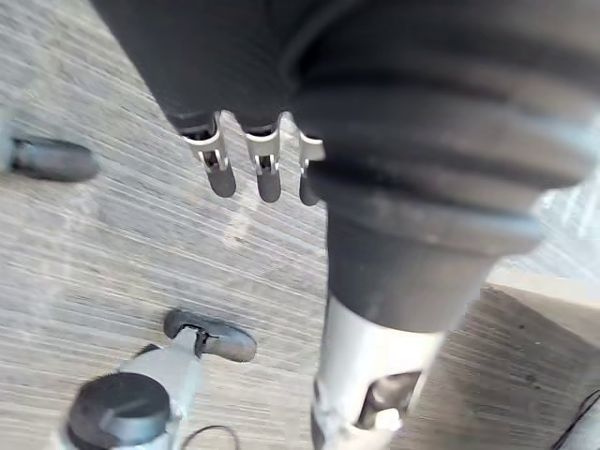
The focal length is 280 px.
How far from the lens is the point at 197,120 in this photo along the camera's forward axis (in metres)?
0.10

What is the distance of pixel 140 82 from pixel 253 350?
24.22 inches

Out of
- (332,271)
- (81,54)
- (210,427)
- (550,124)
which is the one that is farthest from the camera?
(210,427)

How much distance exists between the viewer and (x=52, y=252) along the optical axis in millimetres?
541

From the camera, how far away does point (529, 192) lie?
0.06 meters

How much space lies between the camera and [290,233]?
71.3 cm

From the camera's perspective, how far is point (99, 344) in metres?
0.59

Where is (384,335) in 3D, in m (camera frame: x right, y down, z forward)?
(0.019, 0.025, 0.071)

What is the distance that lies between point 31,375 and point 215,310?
0.36 m

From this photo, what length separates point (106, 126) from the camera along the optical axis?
1.785 feet

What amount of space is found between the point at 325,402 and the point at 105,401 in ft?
0.95

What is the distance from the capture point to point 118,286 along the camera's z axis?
1.929 feet

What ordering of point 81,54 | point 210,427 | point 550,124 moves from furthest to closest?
point 210,427
point 81,54
point 550,124

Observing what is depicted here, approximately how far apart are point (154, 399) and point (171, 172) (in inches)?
17.29

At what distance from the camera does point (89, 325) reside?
1.897ft

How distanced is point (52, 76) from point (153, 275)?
40.5 cm

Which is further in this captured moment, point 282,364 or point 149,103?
point 282,364

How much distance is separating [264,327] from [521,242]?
2.347 ft

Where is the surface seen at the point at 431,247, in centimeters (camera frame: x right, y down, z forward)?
(2.6, 0.3, 6.0)

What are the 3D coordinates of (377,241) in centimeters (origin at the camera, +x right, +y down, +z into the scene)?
(1.5, 0.2, 6.3)

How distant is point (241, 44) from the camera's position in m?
0.06

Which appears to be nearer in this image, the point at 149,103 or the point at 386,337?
the point at 386,337

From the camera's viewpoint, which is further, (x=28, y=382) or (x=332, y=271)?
(x=28, y=382)
